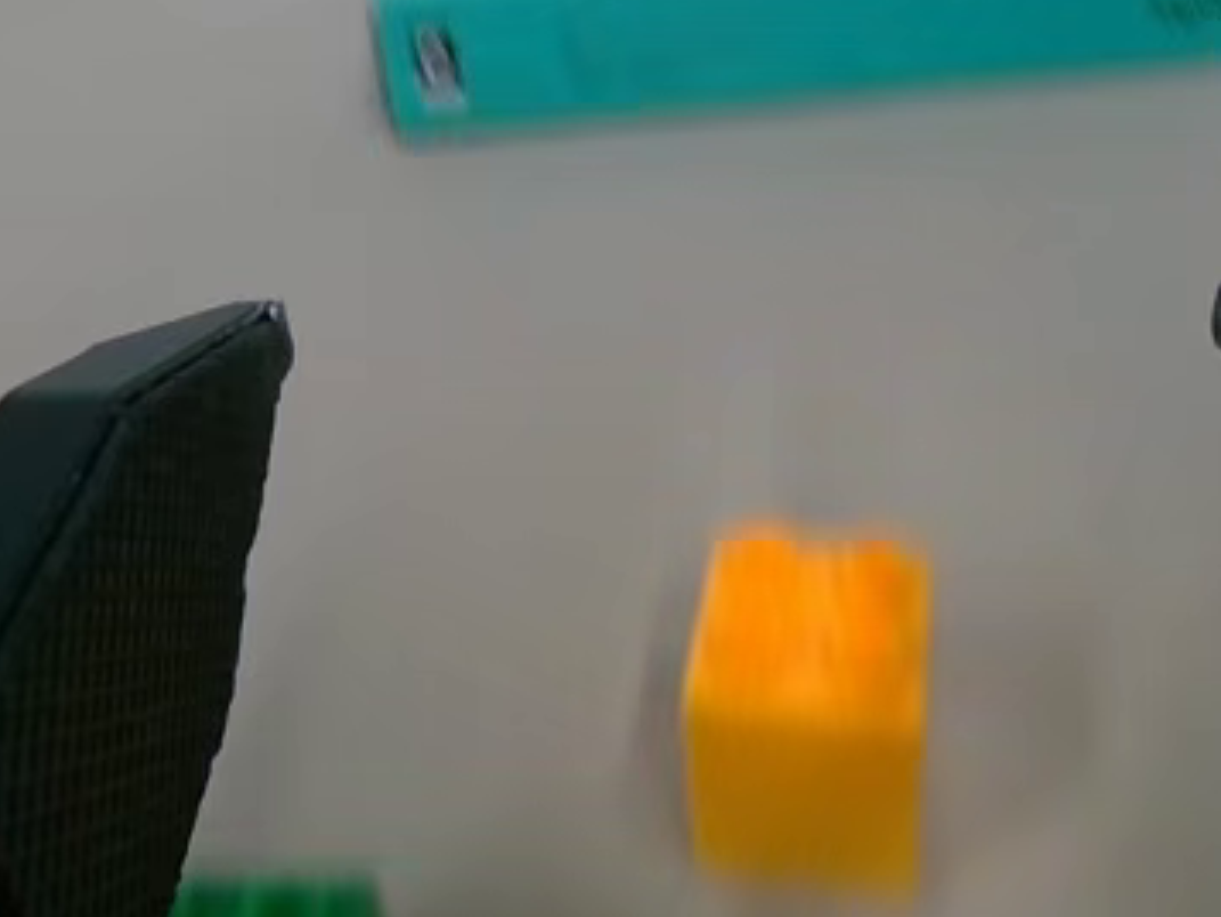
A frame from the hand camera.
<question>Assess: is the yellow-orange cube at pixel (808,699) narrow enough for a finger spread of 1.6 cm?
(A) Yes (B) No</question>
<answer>B</answer>
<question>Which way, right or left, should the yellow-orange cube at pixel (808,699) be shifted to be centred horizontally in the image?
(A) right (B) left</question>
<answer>B</answer>
